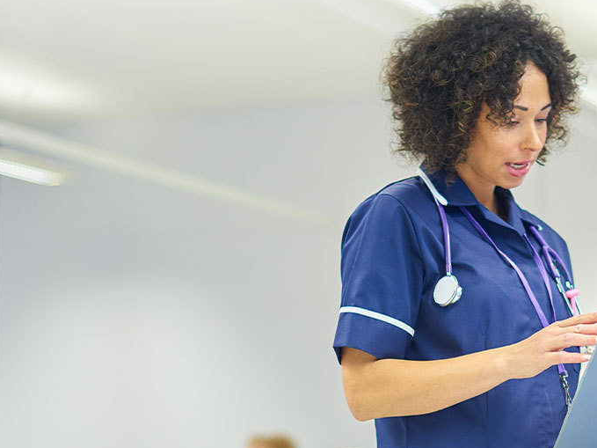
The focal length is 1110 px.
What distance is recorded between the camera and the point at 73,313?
26.0 ft

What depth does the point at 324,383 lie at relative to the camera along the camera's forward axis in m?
7.04

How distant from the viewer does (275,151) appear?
7461mm

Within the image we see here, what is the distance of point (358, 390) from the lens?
150 cm

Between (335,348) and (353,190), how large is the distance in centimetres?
565

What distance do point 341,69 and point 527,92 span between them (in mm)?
5056

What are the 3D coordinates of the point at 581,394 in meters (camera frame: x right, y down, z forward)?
(0.34, 0.20, 1.29)

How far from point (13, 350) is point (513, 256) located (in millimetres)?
6766

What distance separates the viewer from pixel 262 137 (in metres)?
7.53

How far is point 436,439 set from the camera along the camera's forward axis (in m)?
1.54

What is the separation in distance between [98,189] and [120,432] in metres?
1.69

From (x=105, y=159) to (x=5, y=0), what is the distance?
977 millimetres

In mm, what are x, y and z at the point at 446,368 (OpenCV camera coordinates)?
(193, 189, 1438)

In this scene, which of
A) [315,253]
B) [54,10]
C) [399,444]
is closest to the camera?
[399,444]

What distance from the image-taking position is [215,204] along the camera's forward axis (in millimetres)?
7617

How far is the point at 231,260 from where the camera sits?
24.6 feet

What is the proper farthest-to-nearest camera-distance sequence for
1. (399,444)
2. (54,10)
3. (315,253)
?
(315,253) → (54,10) → (399,444)

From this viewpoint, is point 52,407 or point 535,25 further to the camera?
point 52,407

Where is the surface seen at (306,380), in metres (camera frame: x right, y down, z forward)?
(0.05, 1.00, 7.10)

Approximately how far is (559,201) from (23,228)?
384 centimetres

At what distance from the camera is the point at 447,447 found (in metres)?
1.53

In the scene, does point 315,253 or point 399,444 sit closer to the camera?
point 399,444

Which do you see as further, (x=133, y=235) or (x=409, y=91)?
(x=133, y=235)
